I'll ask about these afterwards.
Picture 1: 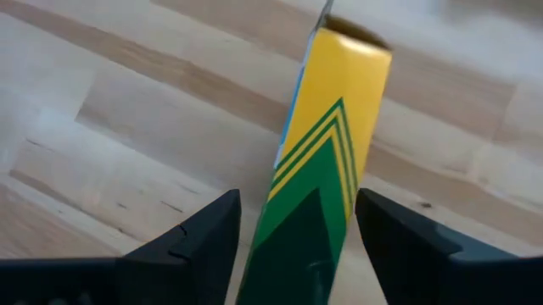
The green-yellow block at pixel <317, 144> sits 8.9 cm from the camera.
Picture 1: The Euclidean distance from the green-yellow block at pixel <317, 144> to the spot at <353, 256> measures 9.8 cm.
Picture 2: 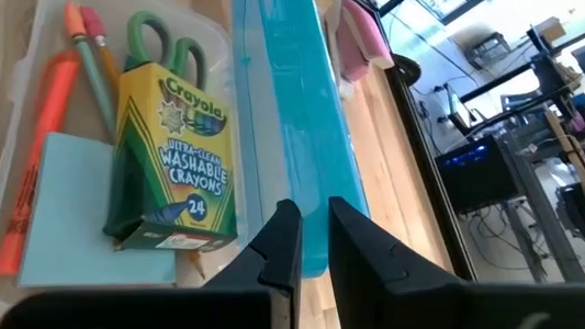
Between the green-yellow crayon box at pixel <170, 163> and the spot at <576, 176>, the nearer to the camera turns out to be the green-yellow crayon box at pixel <170, 163>.
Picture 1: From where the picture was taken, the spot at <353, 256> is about 15.8 cm away.
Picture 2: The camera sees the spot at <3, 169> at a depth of 18.1 cm.
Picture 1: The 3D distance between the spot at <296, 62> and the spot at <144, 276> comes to 15.2 cm.
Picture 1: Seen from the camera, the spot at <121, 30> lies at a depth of 17.6 cm.
